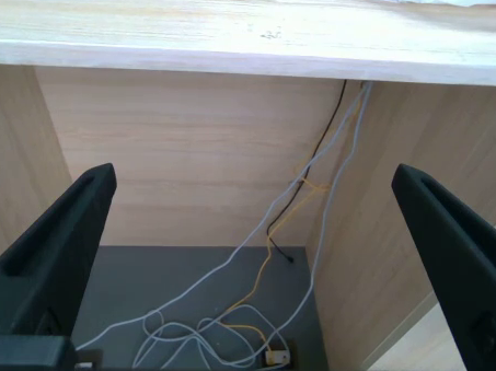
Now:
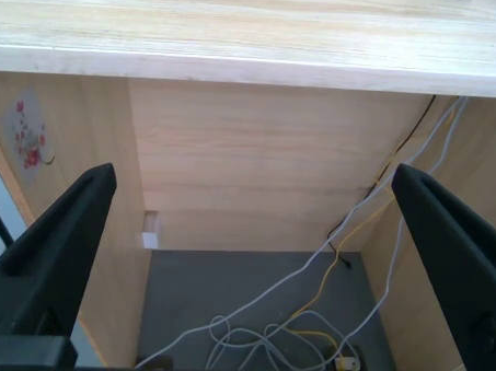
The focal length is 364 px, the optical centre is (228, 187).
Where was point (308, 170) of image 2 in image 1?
[233, 163]
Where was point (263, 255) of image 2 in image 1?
[204, 250]
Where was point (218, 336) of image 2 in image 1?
[150, 330]
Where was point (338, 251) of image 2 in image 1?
[282, 246]
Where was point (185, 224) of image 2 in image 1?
[123, 219]
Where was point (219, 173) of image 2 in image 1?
[145, 167]
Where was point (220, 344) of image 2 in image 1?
[152, 338]
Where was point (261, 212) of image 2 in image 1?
[196, 207]
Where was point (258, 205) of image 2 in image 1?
[192, 199]
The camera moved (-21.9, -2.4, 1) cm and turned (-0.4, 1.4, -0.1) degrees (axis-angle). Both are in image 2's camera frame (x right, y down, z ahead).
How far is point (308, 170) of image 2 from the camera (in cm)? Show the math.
In image 1: (233, 163)
Lens distortion: small
Corrected for the turn = (233, 163) rotated by (0.4, -1.4, 0.1) degrees = (224, 160)
Disparity in x = 224 - 308 = -84 px
Pixels from centre = 224 - 228 = -4 px
Depth = (focal length * move right - pixels from centre * move ahead) / disparity = (364 * (-21.9) - (-4) * 1) / (-84) = (-7971.6 - (-4)) / (-84) = -7967.6 / (-84) = 94.9 cm
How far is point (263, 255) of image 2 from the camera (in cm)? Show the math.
In image 1: (204, 250)
Lens distortion: small
Corrected for the turn = (204, 250) rotated by (0.4, -1.4, 0.1) degrees = (195, 247)
Disparity in x = 195 - 263 = -68 px
Pixels from centre = 195 - 228 = -33 px
Depth = (focal length * move right - pixels from centre * move ahead) / disparity = (364 * (-21.9) - (-33) * 1) / (-68) = (-7971.6 - (-33)) / (-68) = -7938.6 / (-68) = 116.7 cm
